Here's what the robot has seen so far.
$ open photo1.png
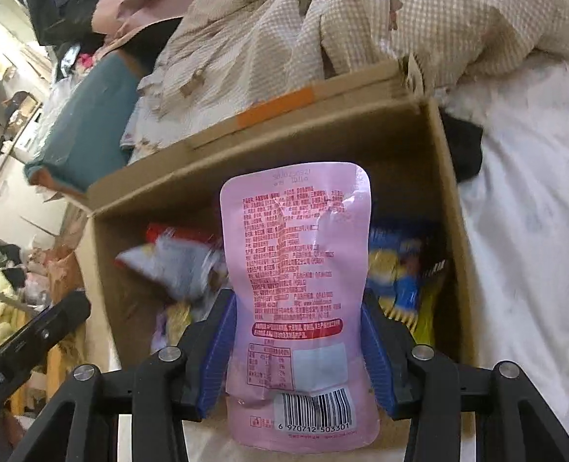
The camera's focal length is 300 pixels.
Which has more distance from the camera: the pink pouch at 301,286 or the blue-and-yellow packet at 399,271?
the blue-and-yellow packet
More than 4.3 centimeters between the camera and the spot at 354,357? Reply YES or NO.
YES
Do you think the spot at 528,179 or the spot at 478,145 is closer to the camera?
the spot at 528,179
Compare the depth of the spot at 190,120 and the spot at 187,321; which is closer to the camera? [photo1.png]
the spot at 187,321
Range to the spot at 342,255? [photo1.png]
approximately 10.1 centimeters
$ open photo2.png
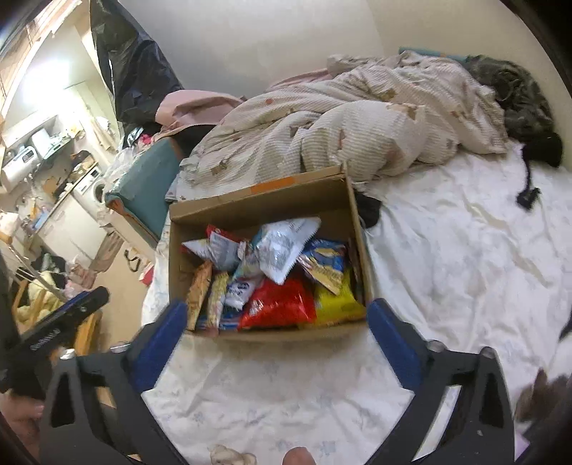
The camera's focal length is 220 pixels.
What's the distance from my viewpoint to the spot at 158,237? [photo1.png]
approximately 22.1 centimeters
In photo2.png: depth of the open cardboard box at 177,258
approximately 33.0 centimeters
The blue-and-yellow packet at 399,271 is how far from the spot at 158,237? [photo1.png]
approximately 17.4 centimeters
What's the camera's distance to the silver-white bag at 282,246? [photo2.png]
approximately 27.0 centimeters
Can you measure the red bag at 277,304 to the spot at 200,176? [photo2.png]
approximately 60.0 centimeters
